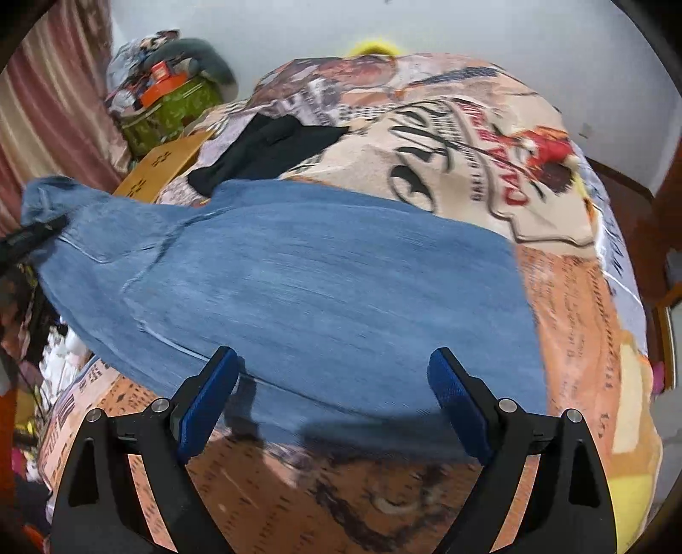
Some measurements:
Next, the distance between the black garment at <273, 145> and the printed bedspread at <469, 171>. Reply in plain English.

Straight-line distance, the black garment at <273, 145> to the printed bedspread at <469, 171>: 14.9 inches.

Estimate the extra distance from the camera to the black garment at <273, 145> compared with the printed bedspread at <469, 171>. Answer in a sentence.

The black garment at <273, 145> is farther from the camera than the printed bedspread at <469, 171> by 8.7 inches.

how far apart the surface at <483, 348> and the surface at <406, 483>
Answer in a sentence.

The surface at <483, 348> and the surface at <406, 483> sit about 3.1 inches from each other.

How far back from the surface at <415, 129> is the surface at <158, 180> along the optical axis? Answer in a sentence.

Along the optical axis, the surface at <158, 180> is offset behind the surface at <415, 129> by 10.8 inches.

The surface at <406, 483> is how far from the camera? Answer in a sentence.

Seen from the camera, the surface at <406, 483> lies at a depth of 3.7 inches.

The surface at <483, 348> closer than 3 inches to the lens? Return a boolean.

False

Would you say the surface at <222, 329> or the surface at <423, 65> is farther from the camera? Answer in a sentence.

Comparing how far the surface at <222, 329> and the surface at <423, 65> are from the camera, the farther is the surface at <423, 65>.

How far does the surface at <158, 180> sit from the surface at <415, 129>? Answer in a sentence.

distance from the surface at <415, 129> to the surface at <158, 180> is roughly 25.0 inches

